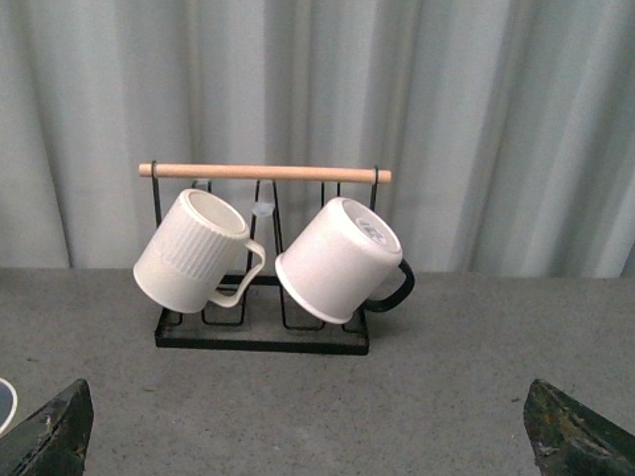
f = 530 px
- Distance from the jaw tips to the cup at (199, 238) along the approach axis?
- 0.351 m
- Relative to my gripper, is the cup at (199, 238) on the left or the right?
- left
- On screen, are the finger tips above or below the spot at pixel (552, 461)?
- above
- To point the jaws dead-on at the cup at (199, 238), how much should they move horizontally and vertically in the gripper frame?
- 0.060 m left, 0.140 m down
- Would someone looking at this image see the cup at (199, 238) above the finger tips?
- yes
